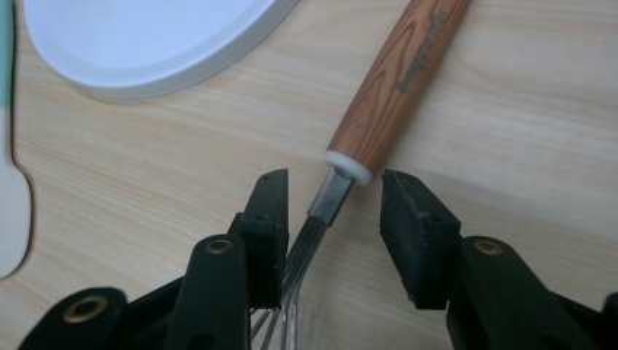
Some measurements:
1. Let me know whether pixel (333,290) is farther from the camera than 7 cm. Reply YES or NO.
YES
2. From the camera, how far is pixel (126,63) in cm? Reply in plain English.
From the lens, pixel (126,63) is about 17.3 cm away.
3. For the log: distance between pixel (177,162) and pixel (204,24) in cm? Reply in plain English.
From pixel (177,162) to pixel (204,24) it is 7.4 cm.
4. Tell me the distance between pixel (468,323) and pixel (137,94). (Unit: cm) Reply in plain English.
From pixel (468,323) to pixel (137,94) it is 18.3 cm.
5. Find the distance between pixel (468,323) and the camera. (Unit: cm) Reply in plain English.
In this image, the depth of pixel (468,323) is roughly 6.3 cm.
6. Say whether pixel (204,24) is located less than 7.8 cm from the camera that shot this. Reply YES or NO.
NO
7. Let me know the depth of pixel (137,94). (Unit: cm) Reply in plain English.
The depth of pixel (137,94) is 17.3 cm.
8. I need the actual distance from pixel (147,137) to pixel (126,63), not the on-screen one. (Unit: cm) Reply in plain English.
Pixel (126,63) lies at a distance from pixel (147,137) of about 4.3 cm.
